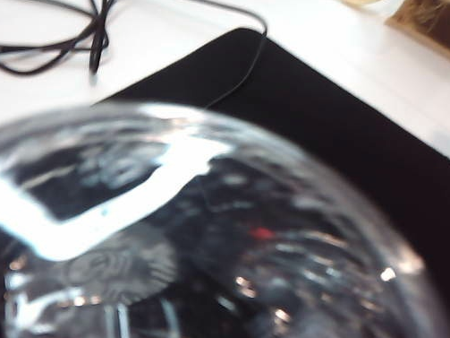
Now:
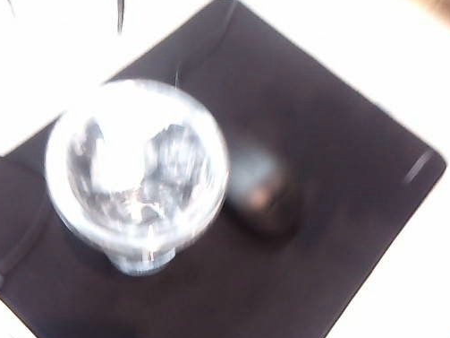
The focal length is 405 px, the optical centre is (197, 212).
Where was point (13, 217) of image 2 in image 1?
out of view
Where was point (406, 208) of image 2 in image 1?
out of view
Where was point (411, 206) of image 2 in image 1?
out of view
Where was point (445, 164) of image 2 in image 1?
out of view
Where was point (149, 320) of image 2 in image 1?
out of view
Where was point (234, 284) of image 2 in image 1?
out of view
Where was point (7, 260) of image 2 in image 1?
out of view
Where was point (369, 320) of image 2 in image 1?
out of view
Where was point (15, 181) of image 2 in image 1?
out of view
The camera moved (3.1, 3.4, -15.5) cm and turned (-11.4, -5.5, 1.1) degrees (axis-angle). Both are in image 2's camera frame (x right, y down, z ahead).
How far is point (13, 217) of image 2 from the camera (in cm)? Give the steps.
Same point in image 1: out of view, so can't triangulate
Depth ≈ 29.8 cm
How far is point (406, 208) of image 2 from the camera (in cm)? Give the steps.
Same point in image 1: out of view, so can't triangulate
Depth ≈ 34.9 cm
